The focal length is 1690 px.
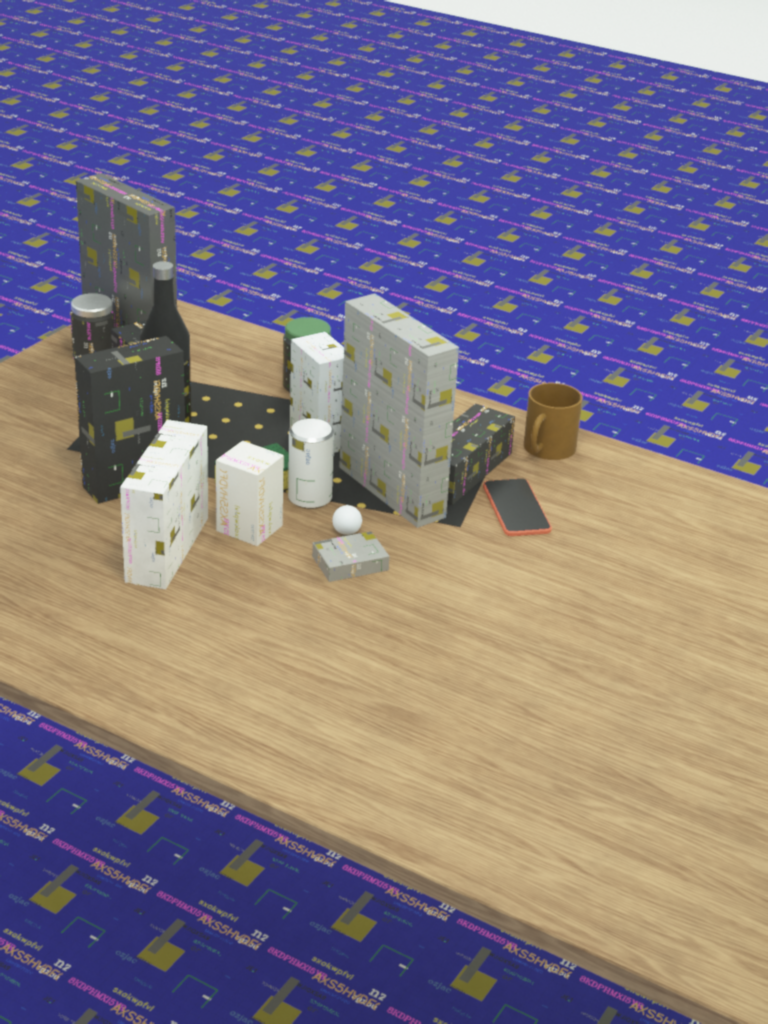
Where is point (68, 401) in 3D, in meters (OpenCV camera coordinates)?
(-0.520, -0.182, 2.783)

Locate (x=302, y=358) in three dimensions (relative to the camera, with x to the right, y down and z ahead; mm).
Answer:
(-127, -238, 2623)

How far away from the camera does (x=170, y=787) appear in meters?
3.10

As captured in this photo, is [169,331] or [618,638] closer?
[618,638]

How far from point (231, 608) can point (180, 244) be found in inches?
119.36

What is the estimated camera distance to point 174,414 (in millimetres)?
2518

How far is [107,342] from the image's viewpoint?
2.87 metres

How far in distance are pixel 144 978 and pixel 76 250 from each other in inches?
113.55

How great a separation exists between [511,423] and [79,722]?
89.5 centimetres

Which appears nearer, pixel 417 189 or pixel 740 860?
pixel 740 860

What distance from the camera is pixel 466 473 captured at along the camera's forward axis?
256.9 centimetres

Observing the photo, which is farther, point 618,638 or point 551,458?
point 551,458

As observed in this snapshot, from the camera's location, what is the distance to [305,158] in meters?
5.82

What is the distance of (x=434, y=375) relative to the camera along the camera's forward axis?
2375mm

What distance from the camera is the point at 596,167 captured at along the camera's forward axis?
5875mm

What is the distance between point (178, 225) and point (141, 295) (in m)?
2.52

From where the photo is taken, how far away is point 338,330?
15.460 feet
